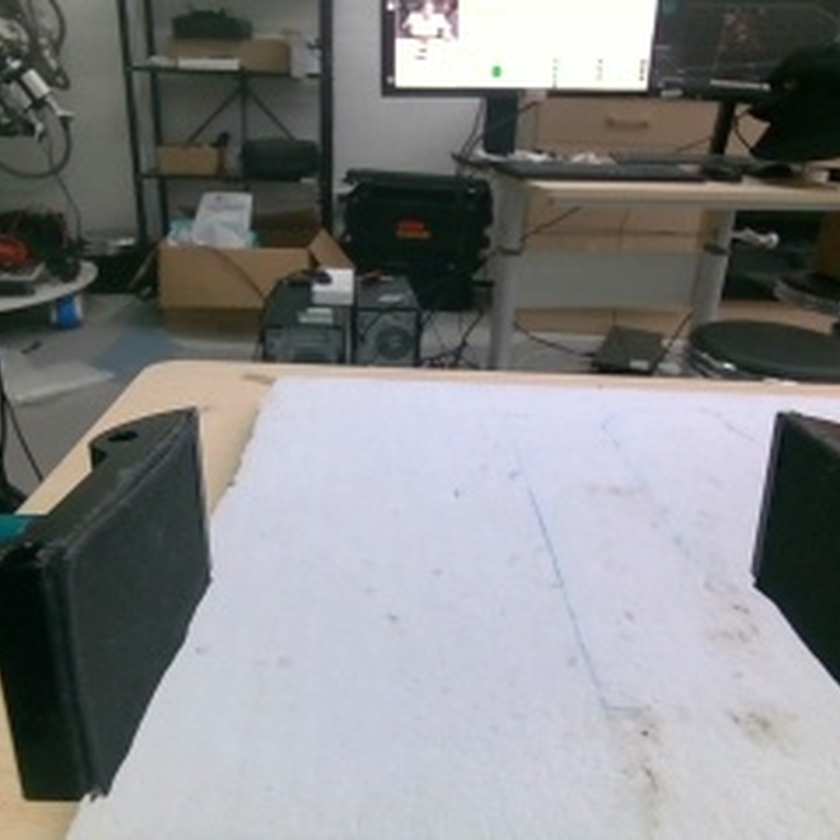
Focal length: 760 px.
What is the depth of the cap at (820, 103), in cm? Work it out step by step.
Physical size ≈ 21.8 cm
Endpoints: (817, 47), (824, 159)
Size in the image = √((824 - 817)² + (159 - 47)²) = 112 px
Distance from the camera = focal length × physical size / size in the image = 760 × 21.8 / 112 = 147.9 cm
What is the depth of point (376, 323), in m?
1.739
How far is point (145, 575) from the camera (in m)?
0.082
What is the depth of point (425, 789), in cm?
19.3
